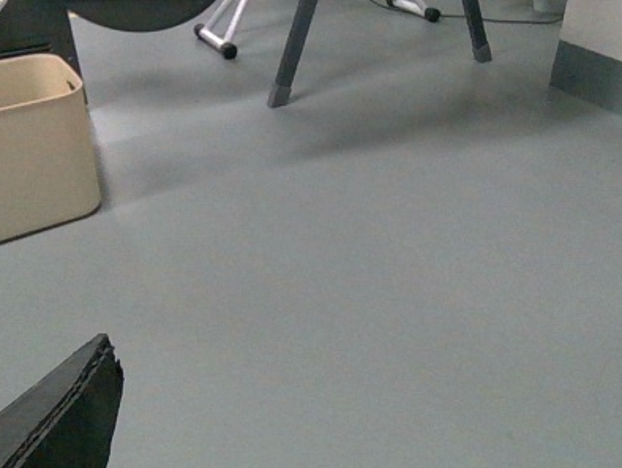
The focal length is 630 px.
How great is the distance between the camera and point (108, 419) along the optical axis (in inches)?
3.78

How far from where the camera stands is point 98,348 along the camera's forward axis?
0.095 meters

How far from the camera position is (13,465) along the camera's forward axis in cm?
7.3

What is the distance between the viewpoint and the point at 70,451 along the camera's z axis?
0.084 m

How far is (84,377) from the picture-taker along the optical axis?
0.088 meters

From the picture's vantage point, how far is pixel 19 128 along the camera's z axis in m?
0.953
